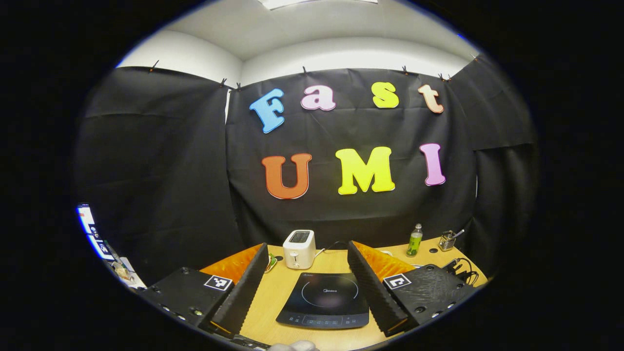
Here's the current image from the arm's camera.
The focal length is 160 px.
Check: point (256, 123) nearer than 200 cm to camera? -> yes
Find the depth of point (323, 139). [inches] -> 34.1
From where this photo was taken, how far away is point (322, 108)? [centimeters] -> 85.5
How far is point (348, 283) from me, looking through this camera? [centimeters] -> 42.1
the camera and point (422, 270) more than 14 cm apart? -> no
